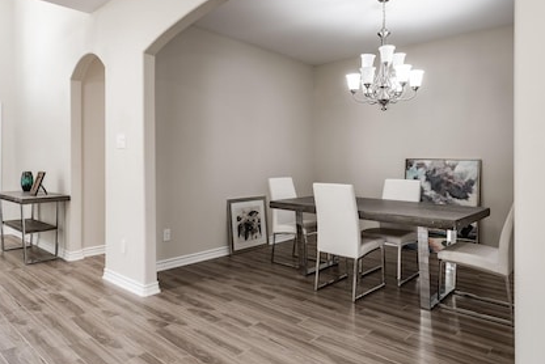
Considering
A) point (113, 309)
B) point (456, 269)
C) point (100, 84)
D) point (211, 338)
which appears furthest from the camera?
point (100, 84)

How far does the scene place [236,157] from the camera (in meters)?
4.84

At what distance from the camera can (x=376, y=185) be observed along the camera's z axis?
536 centimetres

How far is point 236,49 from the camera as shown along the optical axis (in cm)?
476

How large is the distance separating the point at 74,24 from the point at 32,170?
93.6 inches

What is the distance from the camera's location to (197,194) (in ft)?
14.6

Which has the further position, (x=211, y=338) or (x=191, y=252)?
(x=191, y=252)

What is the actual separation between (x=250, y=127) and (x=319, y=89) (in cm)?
159

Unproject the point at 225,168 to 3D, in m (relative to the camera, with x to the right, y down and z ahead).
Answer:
(-0.58, -0.19, 4.73)

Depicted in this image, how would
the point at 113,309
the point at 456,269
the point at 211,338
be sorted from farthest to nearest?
the point at 456,269, the point at 113,309, the point at 211,338

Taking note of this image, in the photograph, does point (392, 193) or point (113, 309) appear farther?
point (392, 193)

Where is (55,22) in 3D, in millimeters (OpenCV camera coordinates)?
(-2751, -2032, 4675)

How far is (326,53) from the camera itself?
17.2 ft

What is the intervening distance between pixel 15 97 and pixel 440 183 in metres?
6.54

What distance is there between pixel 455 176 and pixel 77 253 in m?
4.64

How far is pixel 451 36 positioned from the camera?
449 cm

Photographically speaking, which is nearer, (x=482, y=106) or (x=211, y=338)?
(x=211, y=338)

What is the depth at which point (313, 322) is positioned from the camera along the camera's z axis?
279 cm

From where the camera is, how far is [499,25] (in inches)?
162

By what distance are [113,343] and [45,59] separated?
4.21m

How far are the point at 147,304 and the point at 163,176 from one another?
4.76 feet

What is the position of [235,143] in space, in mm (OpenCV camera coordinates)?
(-479, -512, 4813)

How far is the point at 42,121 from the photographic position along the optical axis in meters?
5.14
